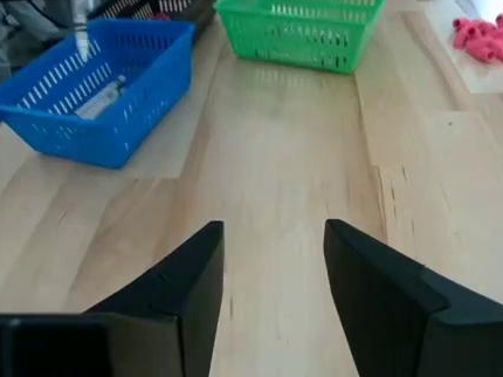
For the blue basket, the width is six inches.
